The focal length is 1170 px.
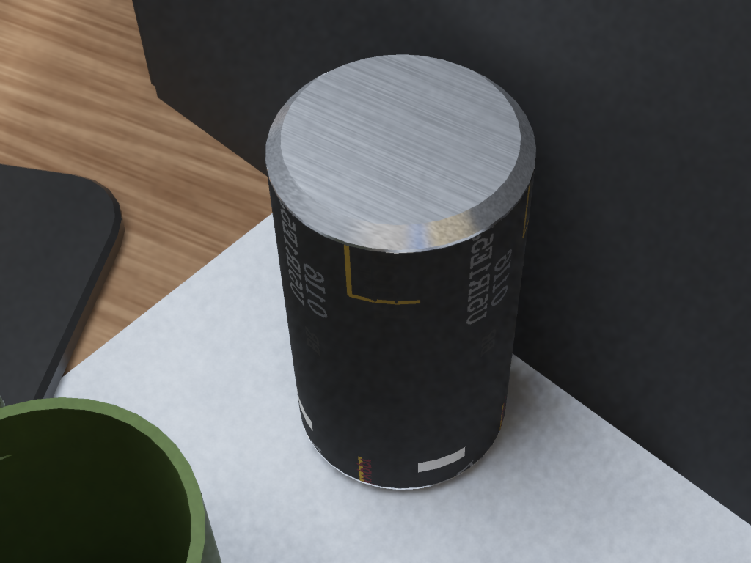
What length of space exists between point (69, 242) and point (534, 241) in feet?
0.555

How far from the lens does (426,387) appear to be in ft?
1.018

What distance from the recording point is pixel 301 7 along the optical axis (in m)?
0.355

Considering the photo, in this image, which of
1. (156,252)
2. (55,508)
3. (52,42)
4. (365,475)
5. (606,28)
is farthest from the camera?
(52,42)

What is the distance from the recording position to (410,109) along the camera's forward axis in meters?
0.287

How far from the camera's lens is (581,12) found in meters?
0.271

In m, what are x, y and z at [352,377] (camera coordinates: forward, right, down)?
(0.311, -0.006, 0.025)

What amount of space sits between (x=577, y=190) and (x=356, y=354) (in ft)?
0.242

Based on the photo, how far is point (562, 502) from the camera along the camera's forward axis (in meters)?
0.355

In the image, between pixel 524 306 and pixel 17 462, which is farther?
pixel 524 306

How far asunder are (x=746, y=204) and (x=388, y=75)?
93 mm

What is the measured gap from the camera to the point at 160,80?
0.458 m

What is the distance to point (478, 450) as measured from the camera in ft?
1.160

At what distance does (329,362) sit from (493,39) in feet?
0.311

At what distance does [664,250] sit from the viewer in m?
0.301

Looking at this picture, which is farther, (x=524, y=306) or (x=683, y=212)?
(x=524, y=306)

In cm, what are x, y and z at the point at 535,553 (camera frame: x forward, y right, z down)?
(34.5, 4.7, 8.0)

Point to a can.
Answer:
(401,262)
